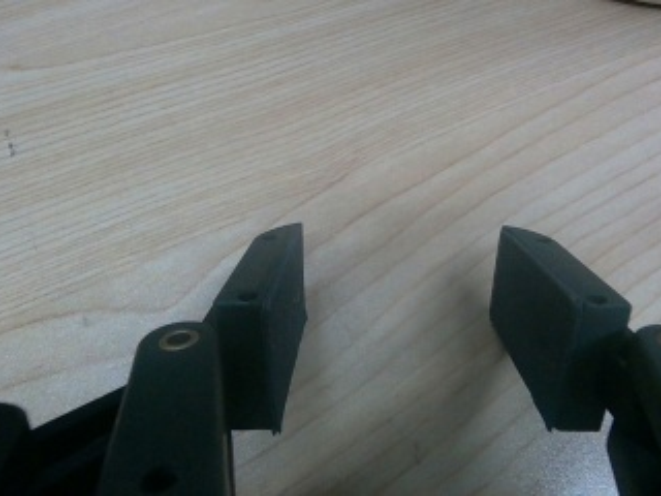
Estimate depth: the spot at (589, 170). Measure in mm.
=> 129 millimeters
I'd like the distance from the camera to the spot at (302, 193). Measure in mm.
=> 130 millimeters
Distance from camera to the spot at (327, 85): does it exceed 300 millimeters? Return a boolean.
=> false
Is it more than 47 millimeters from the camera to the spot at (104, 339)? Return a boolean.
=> true
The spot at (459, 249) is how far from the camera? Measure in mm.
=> 118 millimeters
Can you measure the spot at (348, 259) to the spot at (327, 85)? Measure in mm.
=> 66 millimeters
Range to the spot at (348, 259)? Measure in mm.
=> 118 millimeters
